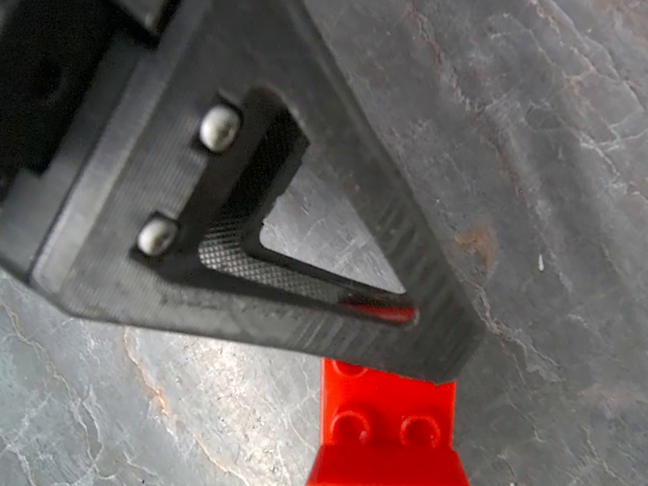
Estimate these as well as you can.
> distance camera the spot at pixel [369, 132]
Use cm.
8.5
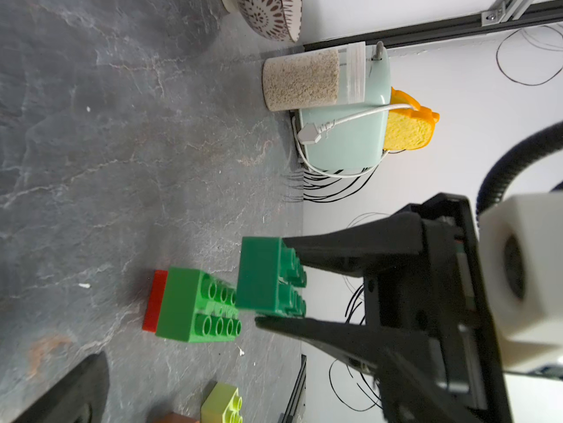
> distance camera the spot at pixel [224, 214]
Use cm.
25.9
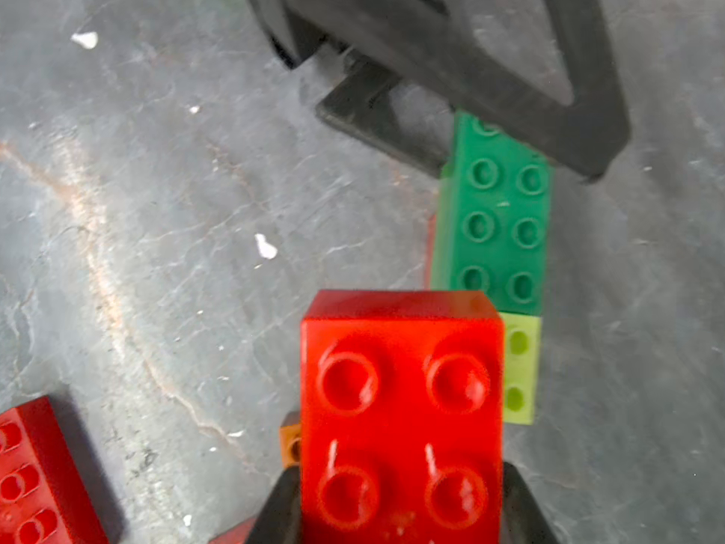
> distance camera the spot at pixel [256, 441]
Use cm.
21.9
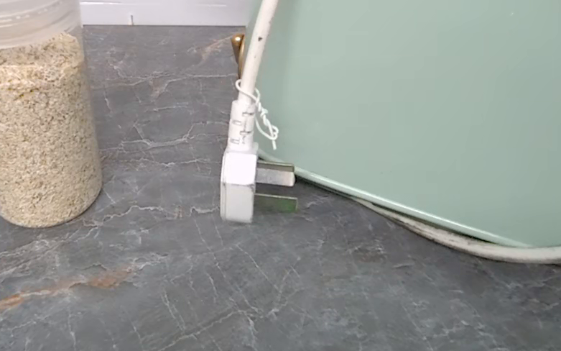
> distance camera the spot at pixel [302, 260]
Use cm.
25.7
